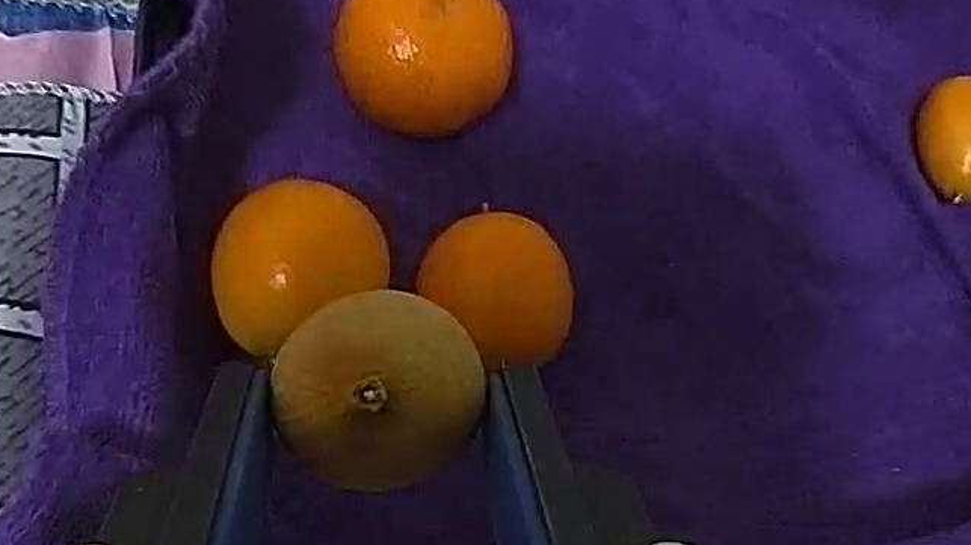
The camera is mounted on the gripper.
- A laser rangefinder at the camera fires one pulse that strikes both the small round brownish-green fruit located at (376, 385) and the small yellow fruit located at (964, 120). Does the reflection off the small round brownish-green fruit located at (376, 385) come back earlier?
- yes
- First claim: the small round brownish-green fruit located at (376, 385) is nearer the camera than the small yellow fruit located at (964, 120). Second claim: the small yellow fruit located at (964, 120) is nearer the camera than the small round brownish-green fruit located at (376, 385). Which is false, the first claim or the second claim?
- the second claim
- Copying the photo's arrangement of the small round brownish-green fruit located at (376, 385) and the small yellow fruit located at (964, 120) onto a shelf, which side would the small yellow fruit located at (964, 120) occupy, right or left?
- right
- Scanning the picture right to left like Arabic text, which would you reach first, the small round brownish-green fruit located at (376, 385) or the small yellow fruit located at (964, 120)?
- the small yellow fruit
